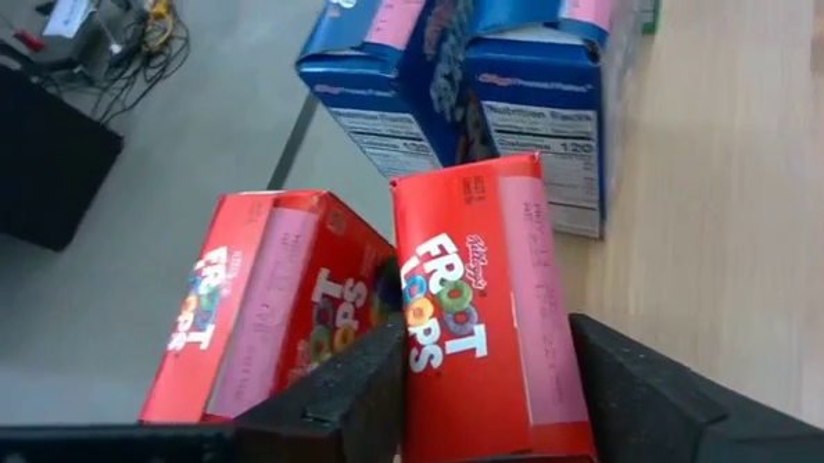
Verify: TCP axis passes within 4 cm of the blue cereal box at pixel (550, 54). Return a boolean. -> false
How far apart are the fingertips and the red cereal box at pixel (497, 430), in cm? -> approx. 3.0 cm
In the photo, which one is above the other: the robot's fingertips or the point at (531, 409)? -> the robot's fingertips
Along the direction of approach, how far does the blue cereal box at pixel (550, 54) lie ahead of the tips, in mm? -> approx. 32 mm
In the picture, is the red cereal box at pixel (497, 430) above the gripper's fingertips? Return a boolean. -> false
